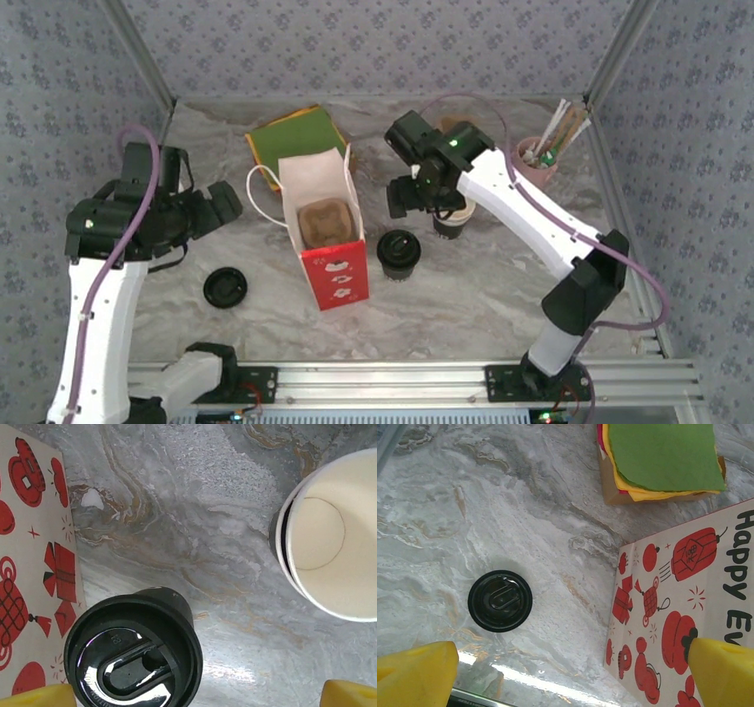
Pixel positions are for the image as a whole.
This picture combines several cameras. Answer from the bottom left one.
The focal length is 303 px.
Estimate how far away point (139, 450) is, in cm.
27.3
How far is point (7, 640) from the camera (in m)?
0.176
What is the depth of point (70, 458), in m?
0.277
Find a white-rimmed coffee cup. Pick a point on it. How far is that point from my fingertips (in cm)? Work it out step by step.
Where the fingertips would meet: at (199, 697), depth ≈ 9.3 cm
White-rimmed coffee cup: at (365, 532), depth ≈ 22.5 cm
Forward = object depth − fingertip depth = 22.5 − 9.3 = 13.2 cm
Right of the fingertips ≈ 12.6 cm
Down from the fingertips ≈ -7.3 cm
Total distance = √(forward² + right² + down²) = √(13.2² + 12.6² + (-7.3)²) = 19.7 cm
